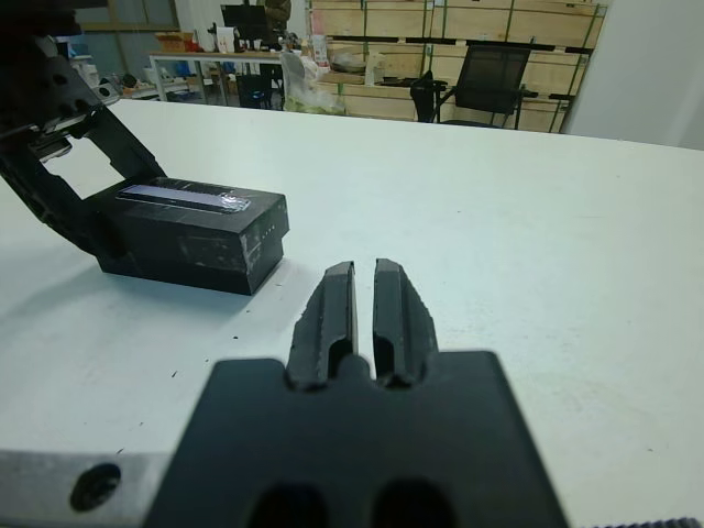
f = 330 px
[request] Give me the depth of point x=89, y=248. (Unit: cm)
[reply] roughly 19.6 centimeters
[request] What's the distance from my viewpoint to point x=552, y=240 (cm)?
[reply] roughly 27.2 centimeters
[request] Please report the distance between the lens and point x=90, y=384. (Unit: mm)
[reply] roughly 145 millimeters
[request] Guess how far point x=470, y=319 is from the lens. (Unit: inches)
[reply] roughly 7.5 inches
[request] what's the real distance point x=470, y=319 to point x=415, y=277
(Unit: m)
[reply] roughly 0.048 meters
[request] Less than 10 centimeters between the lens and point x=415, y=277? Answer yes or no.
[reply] no
